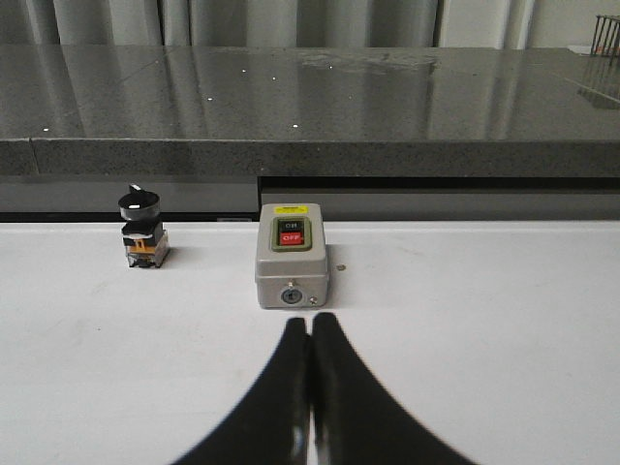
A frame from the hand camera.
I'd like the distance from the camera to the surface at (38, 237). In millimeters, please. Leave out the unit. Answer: 499
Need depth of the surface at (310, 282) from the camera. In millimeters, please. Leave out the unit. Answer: 382
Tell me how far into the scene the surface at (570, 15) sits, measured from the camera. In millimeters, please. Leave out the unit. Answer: 1009
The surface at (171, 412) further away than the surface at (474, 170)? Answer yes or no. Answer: No
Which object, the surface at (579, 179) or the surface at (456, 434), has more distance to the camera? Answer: surface at (579, 179)
